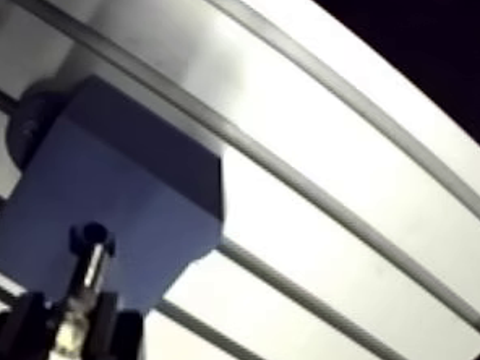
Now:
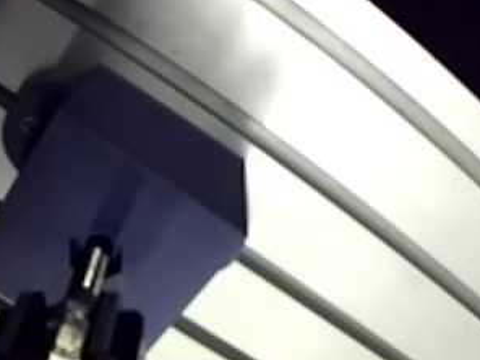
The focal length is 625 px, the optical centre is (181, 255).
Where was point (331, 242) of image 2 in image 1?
[302, 232]
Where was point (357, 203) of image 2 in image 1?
[325, 197]
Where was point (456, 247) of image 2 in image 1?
[417, 236]
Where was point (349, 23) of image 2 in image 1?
[314, 36]
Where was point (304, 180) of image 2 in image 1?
[276, 177]
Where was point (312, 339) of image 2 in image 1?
[287, 322]
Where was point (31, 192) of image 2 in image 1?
[34, 191]
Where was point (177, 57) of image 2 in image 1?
[162, 68]
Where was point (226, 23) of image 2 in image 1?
[205, 38]
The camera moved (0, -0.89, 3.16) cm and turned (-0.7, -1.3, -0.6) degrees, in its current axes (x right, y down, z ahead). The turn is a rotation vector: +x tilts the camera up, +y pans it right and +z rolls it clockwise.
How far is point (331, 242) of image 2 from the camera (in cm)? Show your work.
In image 1: (302, 232)
Lens distortion: small
Without the rotation = (302, 232) rotated by (0.7, 1.3, 0.6) degrees = (317, 226)
Parallax in y = 226 - 242 = -16 px
Pixels from centre = 226 - 255 = -29 px
Depth = (focal length * move down - pixels from centre * move ahead) / parallax = (625 * (-0.89) - (-29) * 3.16) / (-16) = (-556.25 - (-91.64)) / (-16) = -464.61 / (-16) = 29.0 cm
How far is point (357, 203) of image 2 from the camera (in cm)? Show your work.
In image 1: (325, 197)
Lens distortion: too large to triangulate
Depth by eye ≈ 27.7 cm
